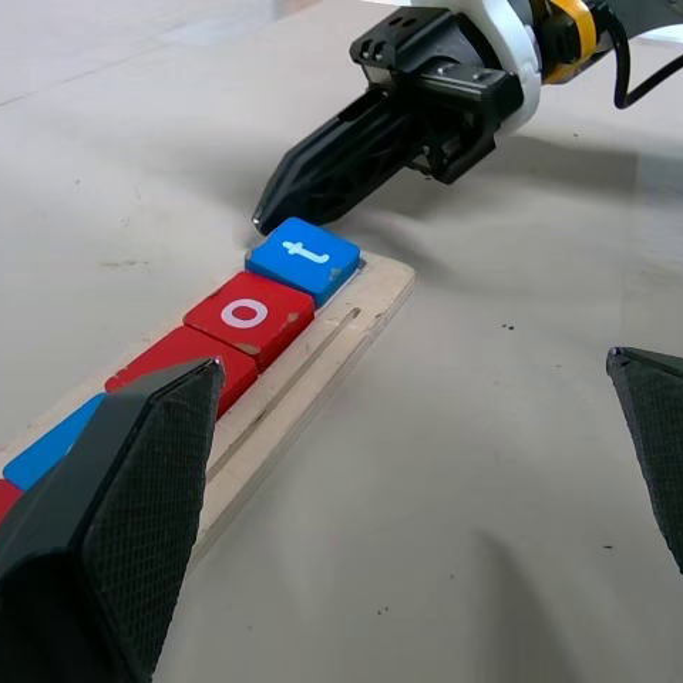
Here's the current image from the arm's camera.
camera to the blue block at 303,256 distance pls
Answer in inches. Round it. around 8 in
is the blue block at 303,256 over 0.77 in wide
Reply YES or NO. YES
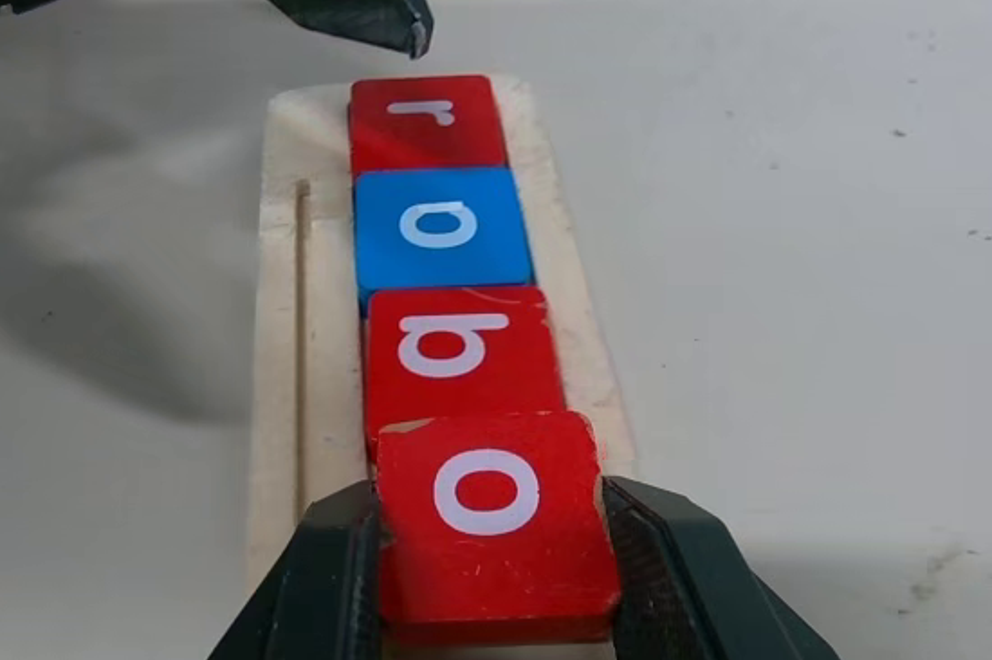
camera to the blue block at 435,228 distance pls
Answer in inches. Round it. around 5 in
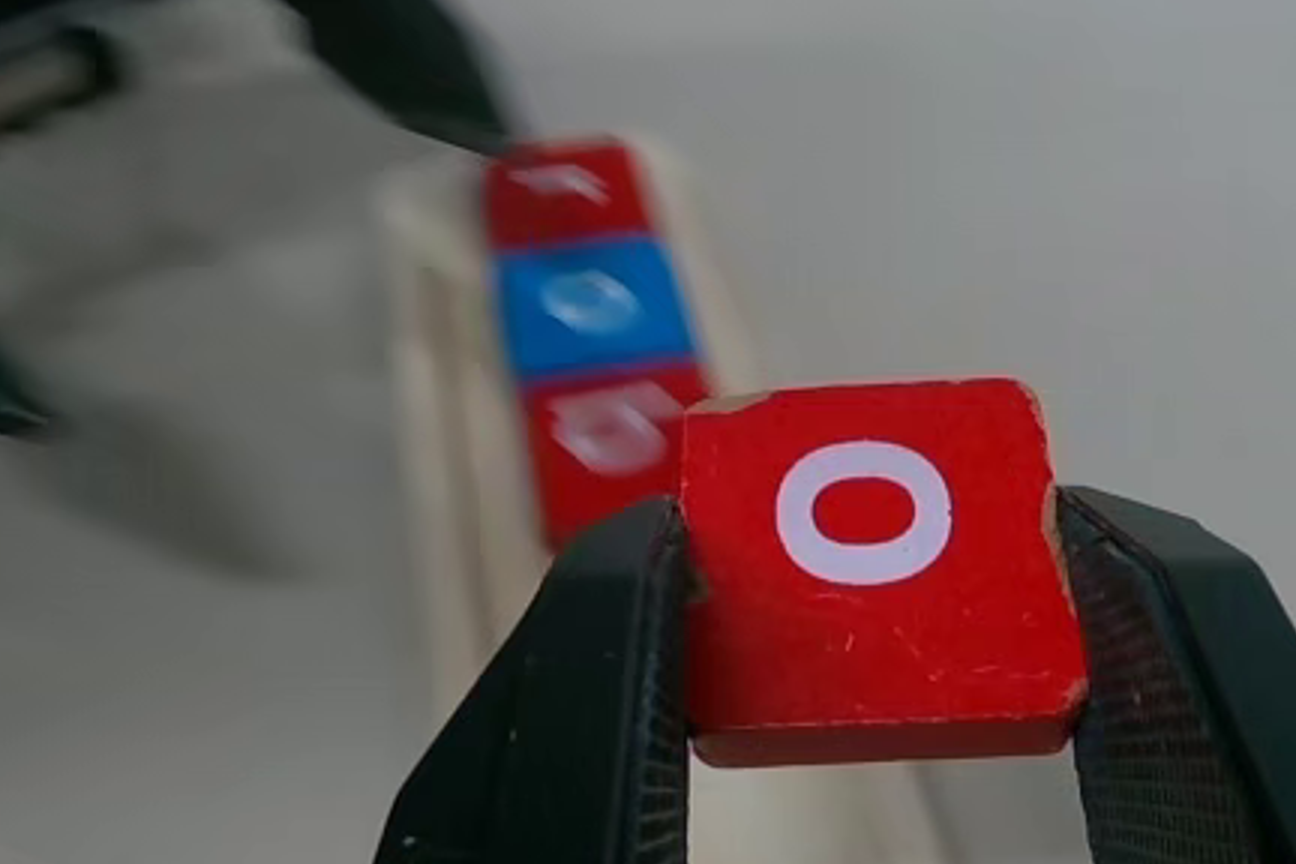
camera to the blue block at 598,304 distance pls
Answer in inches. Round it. around 8 in
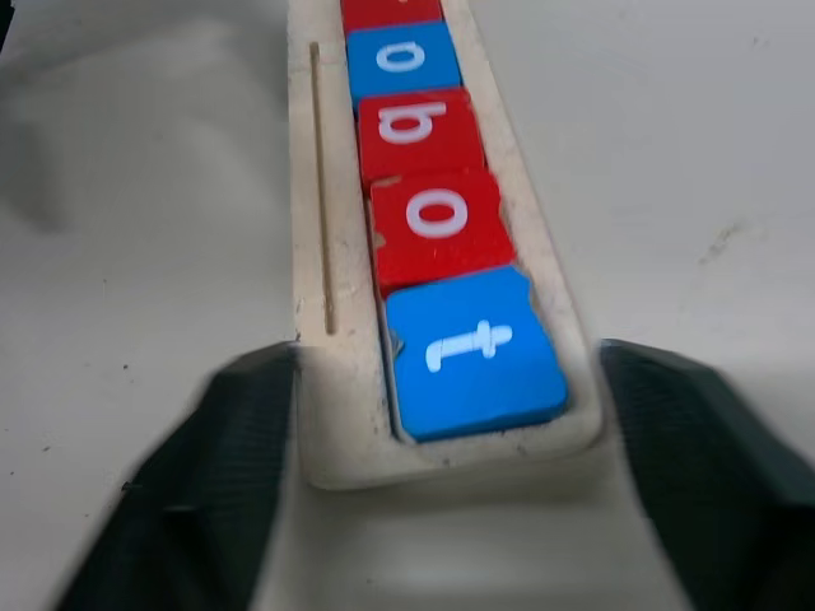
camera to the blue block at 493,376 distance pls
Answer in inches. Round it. around 4 in
